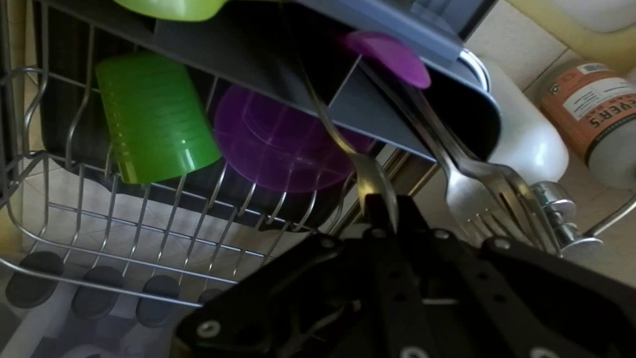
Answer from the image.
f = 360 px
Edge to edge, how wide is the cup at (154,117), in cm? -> 6.6 cm
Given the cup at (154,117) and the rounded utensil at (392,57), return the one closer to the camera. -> the rounded utensil
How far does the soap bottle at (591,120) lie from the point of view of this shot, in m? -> 0.300 m
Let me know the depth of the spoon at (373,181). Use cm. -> 16.8 cm
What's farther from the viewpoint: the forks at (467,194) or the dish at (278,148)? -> the dish
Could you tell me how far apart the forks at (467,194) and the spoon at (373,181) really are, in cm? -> 8.8 cm
